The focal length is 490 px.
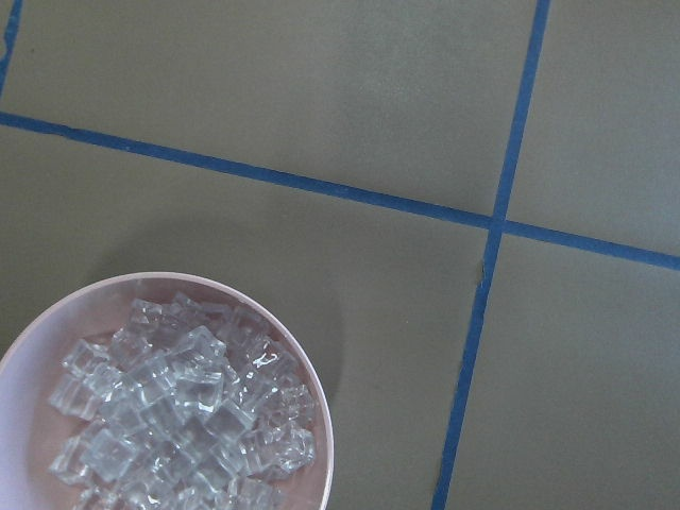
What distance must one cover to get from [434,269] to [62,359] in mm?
264

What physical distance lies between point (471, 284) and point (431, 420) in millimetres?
106

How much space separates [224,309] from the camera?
12.77 inches

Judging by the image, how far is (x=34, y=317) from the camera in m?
0.374

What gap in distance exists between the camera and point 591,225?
372mm

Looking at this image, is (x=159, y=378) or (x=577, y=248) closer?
(x=159, y=378)

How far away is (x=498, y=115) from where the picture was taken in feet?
1.240

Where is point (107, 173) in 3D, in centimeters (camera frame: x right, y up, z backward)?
(-18.0, 6.2, -37.9)

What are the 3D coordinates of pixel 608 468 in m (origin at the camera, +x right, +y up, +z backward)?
(0.198, -0.159, -0.362)

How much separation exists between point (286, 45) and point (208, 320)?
220mm

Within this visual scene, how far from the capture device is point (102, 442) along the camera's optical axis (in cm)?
30.4

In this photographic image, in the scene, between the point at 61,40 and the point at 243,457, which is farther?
the point at 61,40

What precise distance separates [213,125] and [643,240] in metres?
0.340

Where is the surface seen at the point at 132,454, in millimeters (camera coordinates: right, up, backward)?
(-131, -126, -308)

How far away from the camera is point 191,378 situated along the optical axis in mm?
311

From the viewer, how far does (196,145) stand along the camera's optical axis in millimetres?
380

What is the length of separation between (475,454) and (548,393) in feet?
0.232

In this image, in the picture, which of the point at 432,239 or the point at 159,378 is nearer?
the point at 159,378

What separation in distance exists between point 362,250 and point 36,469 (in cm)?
26.1

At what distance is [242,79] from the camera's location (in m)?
0.382

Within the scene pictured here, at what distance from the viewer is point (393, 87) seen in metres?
0.380
